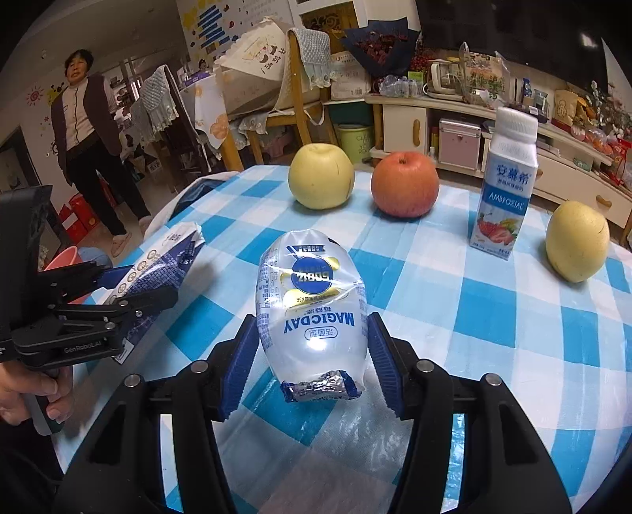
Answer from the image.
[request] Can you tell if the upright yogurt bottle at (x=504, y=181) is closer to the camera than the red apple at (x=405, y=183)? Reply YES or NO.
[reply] YES
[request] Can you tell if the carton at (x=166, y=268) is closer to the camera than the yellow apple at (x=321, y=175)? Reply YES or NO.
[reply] YES
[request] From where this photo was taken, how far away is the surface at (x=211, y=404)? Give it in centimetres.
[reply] 6.2cm
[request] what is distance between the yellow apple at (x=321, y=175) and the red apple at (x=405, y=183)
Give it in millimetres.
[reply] 90mm
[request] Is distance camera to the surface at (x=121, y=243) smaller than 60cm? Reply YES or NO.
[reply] NO
